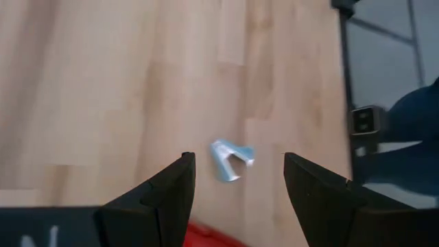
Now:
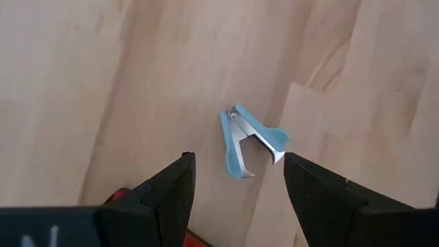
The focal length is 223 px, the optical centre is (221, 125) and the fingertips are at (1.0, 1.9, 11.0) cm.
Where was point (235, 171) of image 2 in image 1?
[227, 176]
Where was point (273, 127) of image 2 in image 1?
[242, 146]
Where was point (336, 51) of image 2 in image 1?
[267, 94]
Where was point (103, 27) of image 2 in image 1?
[131, 108]
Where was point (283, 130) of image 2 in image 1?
[248, 146]
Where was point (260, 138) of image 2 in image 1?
[235, 155]
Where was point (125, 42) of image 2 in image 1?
[146, 115]
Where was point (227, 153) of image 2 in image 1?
[218, 168]
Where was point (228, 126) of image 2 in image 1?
[216, 151]
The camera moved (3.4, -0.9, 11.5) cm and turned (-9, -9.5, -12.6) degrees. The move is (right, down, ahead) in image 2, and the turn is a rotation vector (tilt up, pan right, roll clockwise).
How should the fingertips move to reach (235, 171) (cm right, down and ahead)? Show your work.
Same point in image 1: (227, 176)
Lens distortion: small
With the camera's turn undone = (227, 176) rotated by (9, 9.5, 12.6) degrees = (256, 145)
Shift in y = 145 - 171 = -26 px
Pixels from centre = 145 - 125 = 20 px
Depth = (focal length * move down - pixels from centre * move ahead) / shift = (223 * (-0.9) - 20 * 11.5) / (-26) = (-200.7 - 230) / (-26) = -430.7 / (-26) = 16.6 cm
Right of the camera = (x - centre x) * depth / focal length = (235 - 221) * 16.6 / 223 = 1.0 cm
Down from the camera = (y - centre y) * depth / focal length = (171 - 125) * 16.6 / 223 = 3.4 cm
From the fingertips = (right, down, depth) - fingertips = (1.0, 3.4, 16.6) - (1.0, 1.9, 11.0) = (0.0, 1.5, 5.6) cm
Between the fingers? no
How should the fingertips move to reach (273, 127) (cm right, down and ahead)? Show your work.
Same point in image 1: (242, 146)
Lens distortion: small
With the camera's turn undone = (242, 146) rotated by (9, 9.5, 12.6) degrees = (278, 120)
Shift in y = 120 - 127 = -7 px, too small to triangulate
Depth by eye: about 19.4 cm
Right of the camera = (x - centre x) * depth / focal length = (273 - 221) * 19.4 / 223 = 4.5 cm
Down from the camera = (y - centre y) * depth / focal length = (127 - 125) * 19.4 / 223 = 0.2 cm
From the fingertips = (right, down, depth) - fingertips = (4.5, 0.2, 19.4) - (1.0, 1.9, 11.0) = (3.5, -1.7, 8.4) cm
Between the fingers? no
